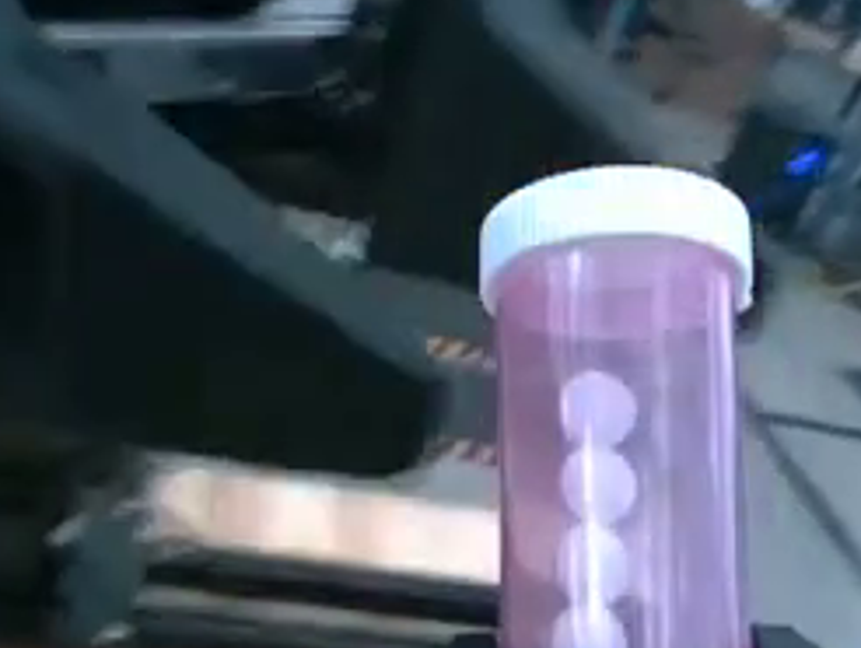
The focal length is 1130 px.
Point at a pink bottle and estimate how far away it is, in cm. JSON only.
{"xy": [614, 555], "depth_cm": 9.9}
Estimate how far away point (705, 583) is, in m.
0.099
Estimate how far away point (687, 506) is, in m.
0.100
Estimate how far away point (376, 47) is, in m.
0.178
